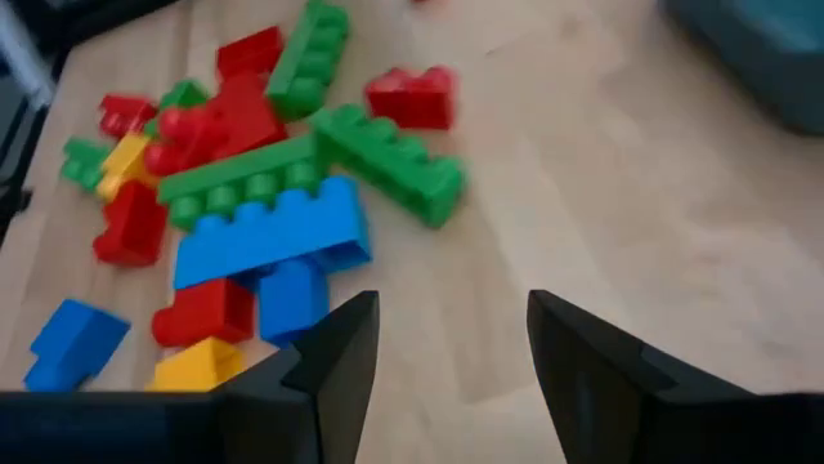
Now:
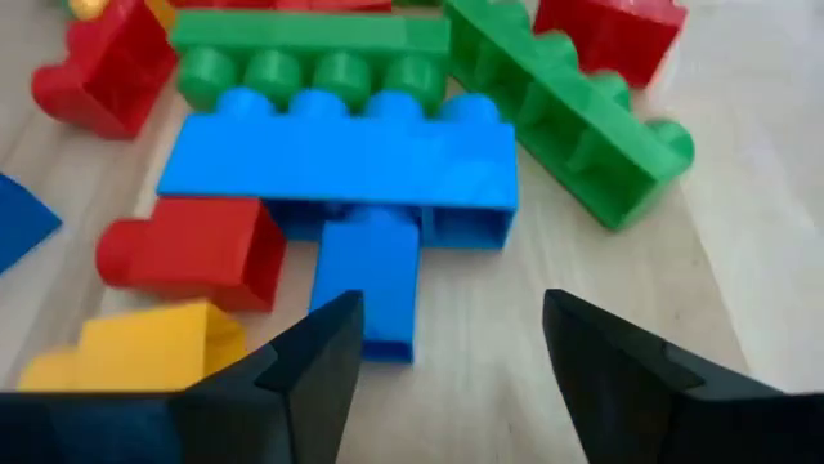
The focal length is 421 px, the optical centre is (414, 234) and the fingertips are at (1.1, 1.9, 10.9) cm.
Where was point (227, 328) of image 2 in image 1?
[228, 351]
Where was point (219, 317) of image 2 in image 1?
[222, 346]
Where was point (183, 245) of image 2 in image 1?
[193, 313]
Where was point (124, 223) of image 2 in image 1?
[160, 311]
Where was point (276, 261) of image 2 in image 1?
[249, 305]
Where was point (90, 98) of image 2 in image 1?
[125, 249]
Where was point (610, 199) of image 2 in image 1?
[422, 213]
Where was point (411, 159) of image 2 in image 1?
[301, 227]
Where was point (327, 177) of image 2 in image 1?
[259, 253]
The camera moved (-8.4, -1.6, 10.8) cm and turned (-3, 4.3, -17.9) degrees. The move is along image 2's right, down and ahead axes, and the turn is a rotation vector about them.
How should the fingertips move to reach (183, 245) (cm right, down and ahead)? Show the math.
Same point in image 1: (193, 313)
Lens distortion: small
Corrected for the turn = (193, 313) rotated by (3, -4.3, 17.9) degrees = (141, 214)
Shift in x = 141 - 183 = -42 px
Pixels from centre = 141 - 414 = -273 px
Depth = (focal length * move right - pixels from centre * move ahead) / shift = (421 * (-8.4) - (-273) * 10.8) / (-42) = (-3536.4 - (-2948.4)) / (-42) = -588 / (-42) = 14.0 cm
Right of the camera = (x - centre x) * depth / focal length = (183 - 414) * 14.0 / 421 = -7.7 cm
Down from the camera = (y - centre y) * depth / focal length = (245 - 234) * 14.0 / 421 = 0.4 cm
From the fingertips = (right, down, depth) - fingertips = (-7.7, 0.4, 14.0) - (1.1, 1.9, 10.9) = (-8.8, -1.5, 3.1) cm
Between the fingers? no
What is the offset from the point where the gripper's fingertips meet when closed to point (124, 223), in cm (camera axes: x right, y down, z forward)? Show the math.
Same point in image 1: (160, 311)
Lens distortion: small
Corrected for the turn = (160, 311) rotated by (3, -4.3, 17.9) degrees = (107, 202)
Shift in y = 202 - 223 = -21 px
Pixels from centre = 202 - 234 = -32 px
Depth = (focal length * move down - pixels from centre * move ahead) / shift = (421 * (-1.6) - (-32) * 10.8) / (-21) = (-673.6 - (-345.6)) / (-21) = -328 / (-21) = 15.6 cm
Right of the camera ≈ -10.9 cm
Down from the camera ≈ -0.4 cm
From the fingertips = (right, down, depth) - fingertips = (-10.9, -0.4, 15.6) - (1.1, 1.9, 10.9) = (-12.0, -2.3, 4.7) cm
Between the fingers? no
